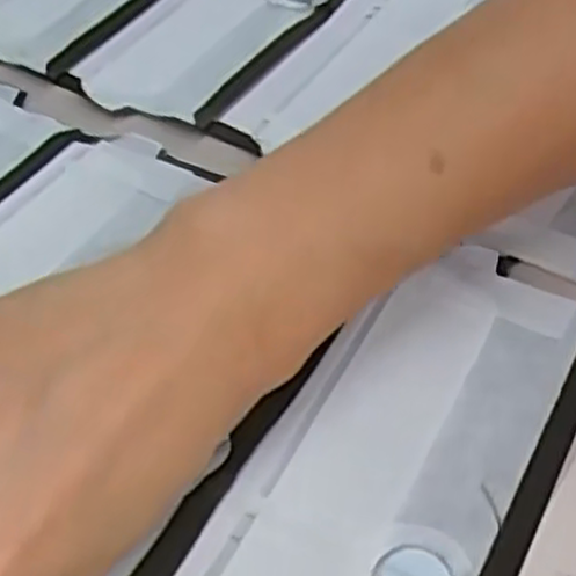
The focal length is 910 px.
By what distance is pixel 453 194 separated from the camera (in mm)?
256

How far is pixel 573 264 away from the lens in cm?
32.3

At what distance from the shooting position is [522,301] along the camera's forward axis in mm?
312

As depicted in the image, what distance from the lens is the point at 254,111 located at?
1.273 feet

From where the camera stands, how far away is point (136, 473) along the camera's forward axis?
0.220 meters

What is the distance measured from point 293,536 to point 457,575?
0.153 feet

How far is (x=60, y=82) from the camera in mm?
417

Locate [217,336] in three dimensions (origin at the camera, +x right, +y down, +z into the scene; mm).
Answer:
(-18, 12, 231)

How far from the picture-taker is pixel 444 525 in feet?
0.858

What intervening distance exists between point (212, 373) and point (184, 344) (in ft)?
0.035

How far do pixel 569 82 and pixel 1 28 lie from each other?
0.288 m

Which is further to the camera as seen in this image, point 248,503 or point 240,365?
point 248,503

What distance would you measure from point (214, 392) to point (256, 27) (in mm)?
253

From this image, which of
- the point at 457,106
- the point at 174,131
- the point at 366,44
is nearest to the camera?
the point at 457,106

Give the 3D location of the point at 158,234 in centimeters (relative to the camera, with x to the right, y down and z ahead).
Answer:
(-3.4, -1.4, 24.0)

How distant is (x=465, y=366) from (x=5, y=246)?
0.576 feet

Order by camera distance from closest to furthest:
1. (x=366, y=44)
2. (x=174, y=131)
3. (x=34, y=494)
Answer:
(x=34, y=494) < (x=174, y=131) < (x=366, y=44)

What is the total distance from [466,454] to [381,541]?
3.9cm

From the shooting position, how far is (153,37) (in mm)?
428

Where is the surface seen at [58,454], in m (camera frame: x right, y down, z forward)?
(-0.052, 0.038, 0.206)

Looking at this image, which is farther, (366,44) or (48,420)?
(366,44)

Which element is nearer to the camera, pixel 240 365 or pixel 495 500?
pixel 240 365

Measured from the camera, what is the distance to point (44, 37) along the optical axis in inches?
17.31
